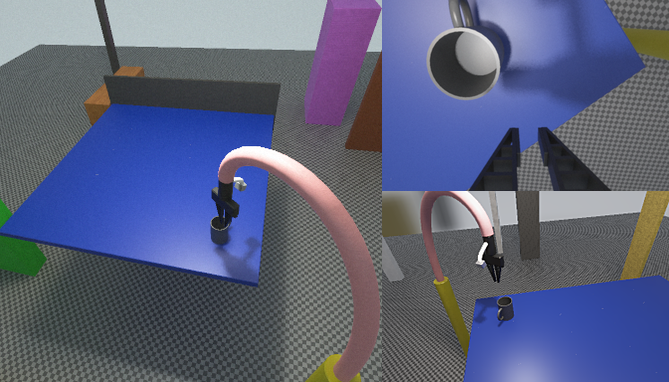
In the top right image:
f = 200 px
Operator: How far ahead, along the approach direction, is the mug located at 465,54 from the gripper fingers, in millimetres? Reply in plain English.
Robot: The axial distance from the jaws to the mug located at 465,54 is 155 millimetres.
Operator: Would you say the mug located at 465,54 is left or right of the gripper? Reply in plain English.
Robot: With respect to the fingers, the mug located at 465,54 is located on the left.
